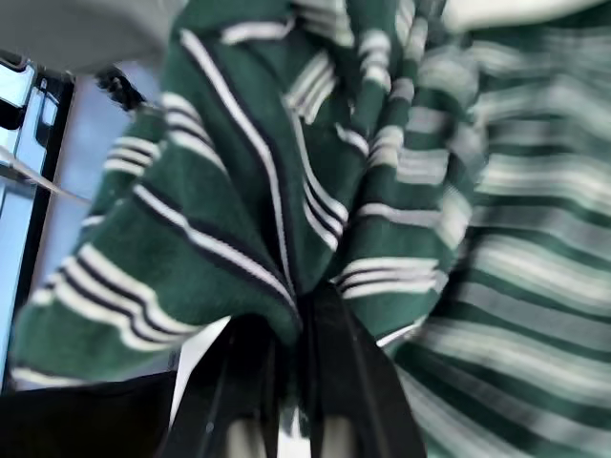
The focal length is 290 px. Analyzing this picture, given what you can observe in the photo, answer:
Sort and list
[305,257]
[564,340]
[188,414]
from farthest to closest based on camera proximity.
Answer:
[564,340]
[305,257]
[188,414]

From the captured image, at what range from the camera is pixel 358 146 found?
90 millimetres

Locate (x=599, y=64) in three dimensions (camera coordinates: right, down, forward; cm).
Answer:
(14.3, -9.0, 13.5)

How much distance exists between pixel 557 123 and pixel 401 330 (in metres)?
0.127

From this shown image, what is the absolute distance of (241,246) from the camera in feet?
0.202

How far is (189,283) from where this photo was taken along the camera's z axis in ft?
0.206

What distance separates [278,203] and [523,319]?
124mm

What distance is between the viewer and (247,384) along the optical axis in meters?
0.059

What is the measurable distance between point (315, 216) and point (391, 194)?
33 mm

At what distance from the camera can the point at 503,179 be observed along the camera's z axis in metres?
0.132

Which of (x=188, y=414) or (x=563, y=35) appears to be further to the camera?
(x=563, y=35)

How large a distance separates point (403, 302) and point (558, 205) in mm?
90

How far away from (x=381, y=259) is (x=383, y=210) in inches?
0.64

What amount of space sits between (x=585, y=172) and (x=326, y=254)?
0.132m

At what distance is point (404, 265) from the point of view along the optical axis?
9.8 cm

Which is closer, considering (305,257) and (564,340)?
(305,257)

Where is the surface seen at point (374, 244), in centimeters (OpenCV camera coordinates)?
(2.3, -0.2, 9.4)

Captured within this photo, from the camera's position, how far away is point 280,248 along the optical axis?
72 mm

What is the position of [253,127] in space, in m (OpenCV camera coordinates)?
(-0.012, -0.029, 0.068)

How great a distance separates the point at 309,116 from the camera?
3.53 inches

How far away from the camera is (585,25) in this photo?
0.450 ft

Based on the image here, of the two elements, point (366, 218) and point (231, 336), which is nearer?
point (231, 336)

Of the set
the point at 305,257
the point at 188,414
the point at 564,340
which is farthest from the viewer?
the point at 564,340
